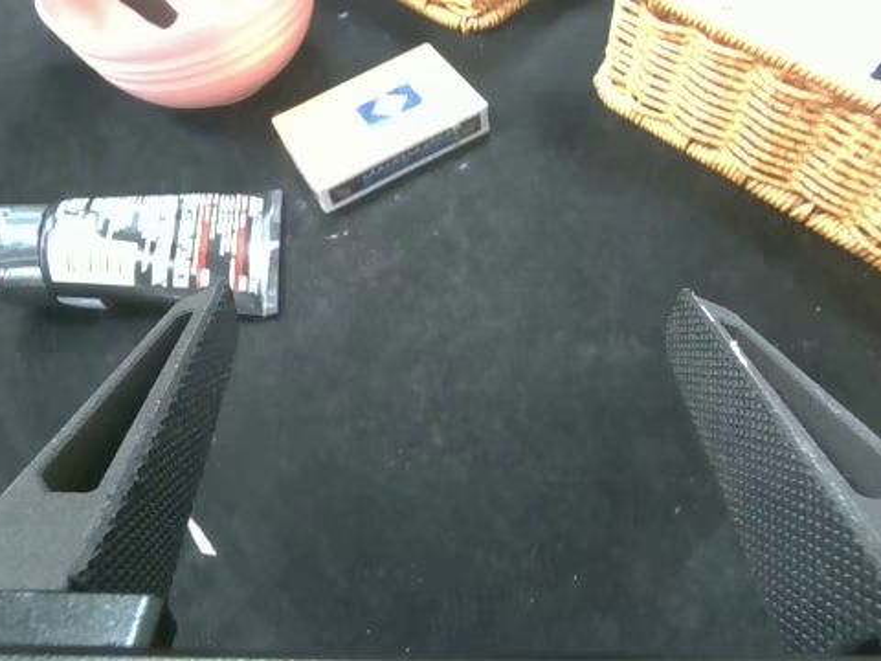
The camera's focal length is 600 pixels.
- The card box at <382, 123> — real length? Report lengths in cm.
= 9.8
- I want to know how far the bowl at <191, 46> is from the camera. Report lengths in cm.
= 27.7
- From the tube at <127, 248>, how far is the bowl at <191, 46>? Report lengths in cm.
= 10.0
